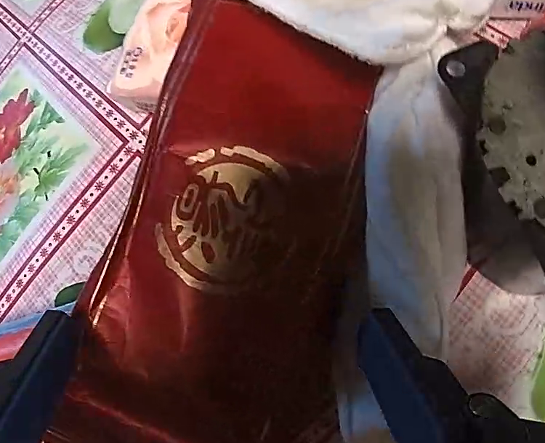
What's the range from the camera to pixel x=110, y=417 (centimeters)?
approximately 11.8 centimeters

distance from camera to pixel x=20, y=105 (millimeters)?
approximately 201 millimeters

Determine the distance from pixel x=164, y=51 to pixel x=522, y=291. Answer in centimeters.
approximately 14.6 centimeters

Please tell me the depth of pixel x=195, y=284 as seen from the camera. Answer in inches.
approximately 4.5 inches

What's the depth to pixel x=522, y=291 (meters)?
approximately 0.123 meters

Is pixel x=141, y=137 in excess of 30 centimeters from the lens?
no

